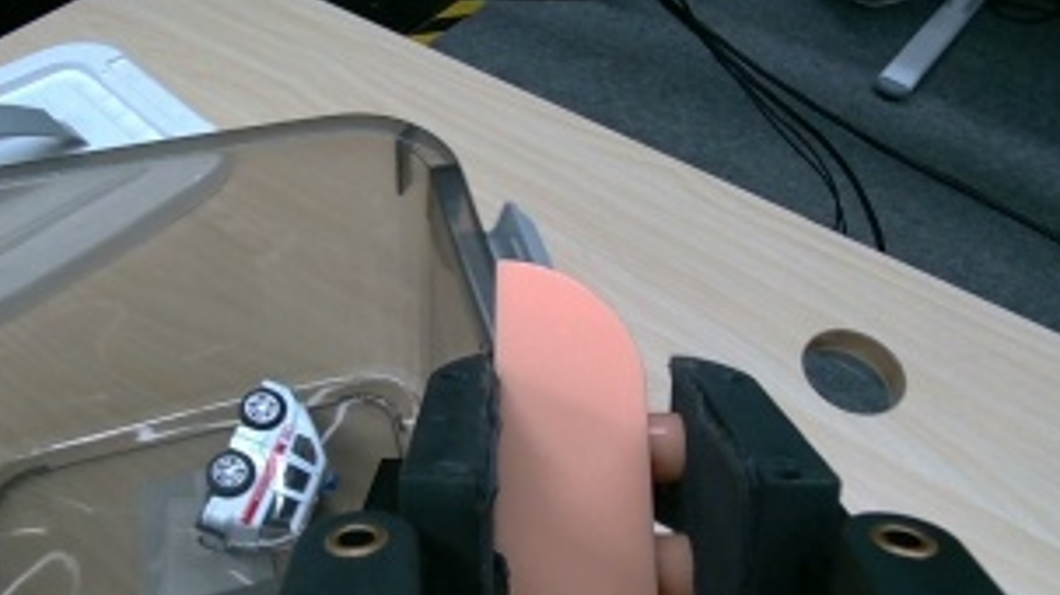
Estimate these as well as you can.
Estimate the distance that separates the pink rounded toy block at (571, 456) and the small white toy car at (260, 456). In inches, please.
8.3in
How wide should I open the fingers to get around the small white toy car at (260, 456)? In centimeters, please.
3.5cm
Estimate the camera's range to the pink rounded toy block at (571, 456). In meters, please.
0.094m
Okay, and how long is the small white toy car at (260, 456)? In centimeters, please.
5.6cm
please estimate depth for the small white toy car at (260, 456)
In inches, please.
10.9in
